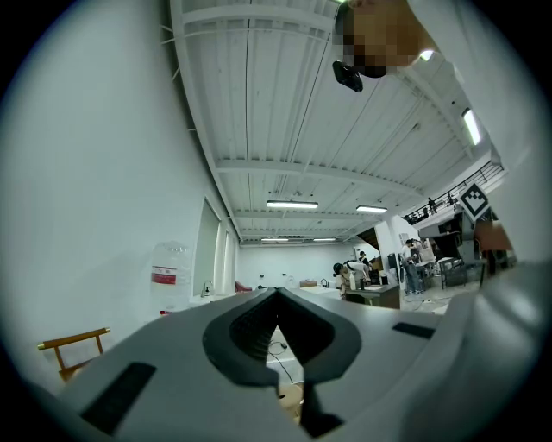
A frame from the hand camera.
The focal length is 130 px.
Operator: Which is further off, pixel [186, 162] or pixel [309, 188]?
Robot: Pixel [309, 188]
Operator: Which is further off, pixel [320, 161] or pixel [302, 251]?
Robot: Pixel [302, 251]
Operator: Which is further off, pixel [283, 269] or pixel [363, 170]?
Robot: Pixel [283, 269]
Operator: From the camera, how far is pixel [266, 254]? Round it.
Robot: Around 5.4 metres
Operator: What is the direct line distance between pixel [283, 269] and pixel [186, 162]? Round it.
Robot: Around 4.9 metres
